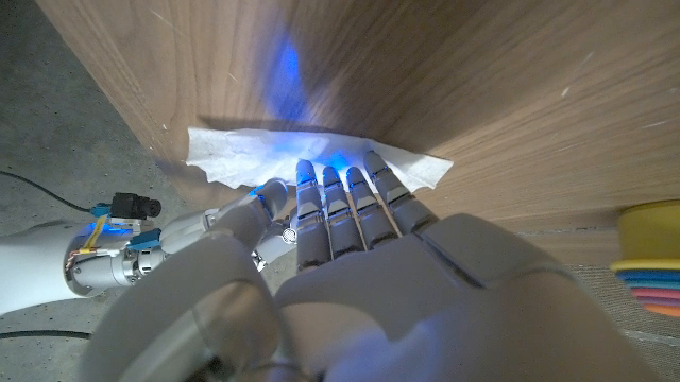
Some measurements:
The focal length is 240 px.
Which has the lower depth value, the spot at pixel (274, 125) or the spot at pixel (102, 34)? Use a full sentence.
Out of the spot at pixel (274, 125) and the spot at pixel (102, 34), closest to the camera is the spot at pixel (102, 34).

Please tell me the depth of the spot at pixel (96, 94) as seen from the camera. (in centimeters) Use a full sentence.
Seen from the camera, the spot at pixel (96, 94) lies at a depth of 71.9 cm.

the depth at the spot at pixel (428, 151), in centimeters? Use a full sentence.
The camera depth at the spot at pixel (428, 151) is 16.8 cm.

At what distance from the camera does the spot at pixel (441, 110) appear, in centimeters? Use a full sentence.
The spot at pixel (441, 110) appears at a camera distance of 12.9 cm.

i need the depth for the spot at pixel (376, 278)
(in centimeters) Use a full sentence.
From the viewpoint of this photo, the spot at pixel (376, 278) is 6.2 cm away.

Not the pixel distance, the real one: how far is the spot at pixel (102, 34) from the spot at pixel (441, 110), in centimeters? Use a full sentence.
The distance from the spot at pixel (102, 34) to the spot at pixel (441, 110) is 17.8 cm.

